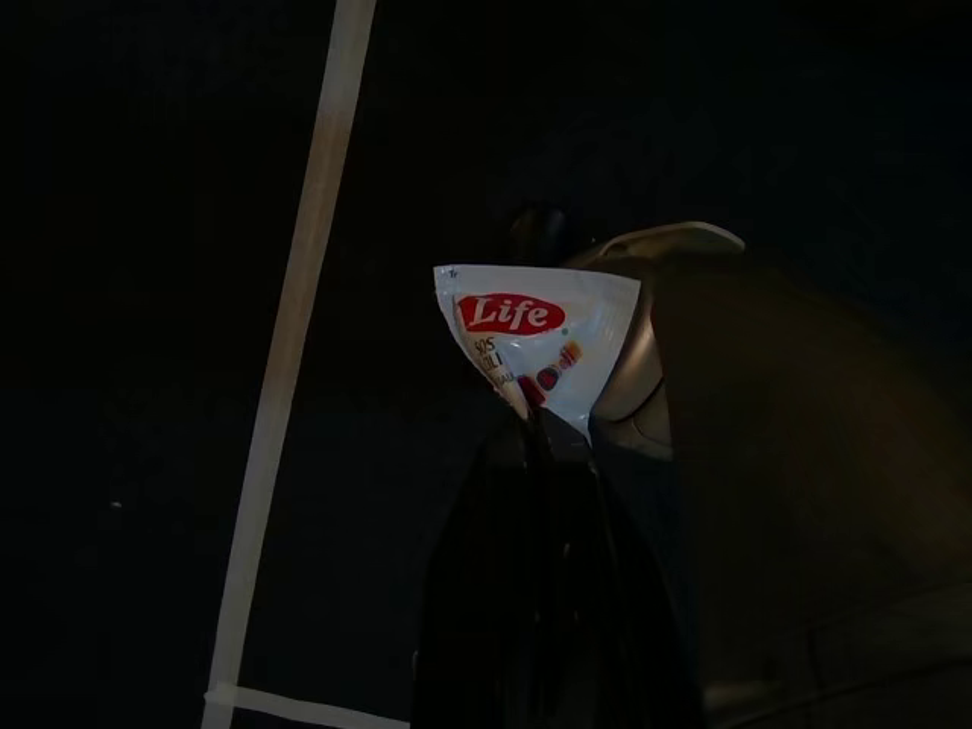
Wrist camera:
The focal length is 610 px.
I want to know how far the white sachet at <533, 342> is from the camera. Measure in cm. about 11.3 cm
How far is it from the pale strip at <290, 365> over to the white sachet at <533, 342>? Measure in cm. about 57.8 cm
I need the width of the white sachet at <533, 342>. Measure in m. about 0.035 m
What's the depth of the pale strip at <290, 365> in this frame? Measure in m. about 0.648 m
